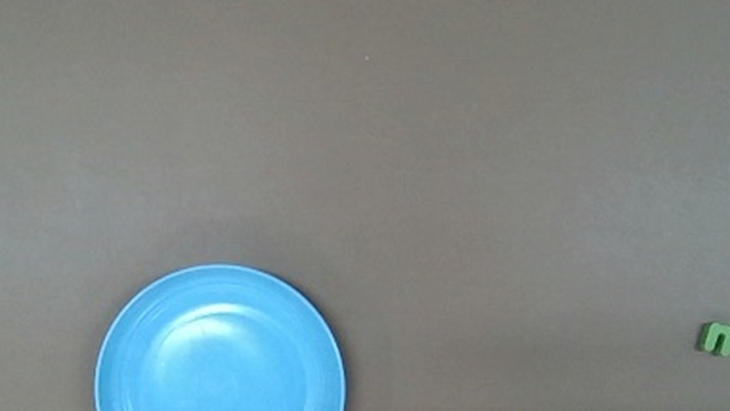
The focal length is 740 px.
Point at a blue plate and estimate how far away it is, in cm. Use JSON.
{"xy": [218, 381], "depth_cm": 61.0}
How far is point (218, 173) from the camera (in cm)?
60.8
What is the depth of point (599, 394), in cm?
61.2
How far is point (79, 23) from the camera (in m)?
0.604
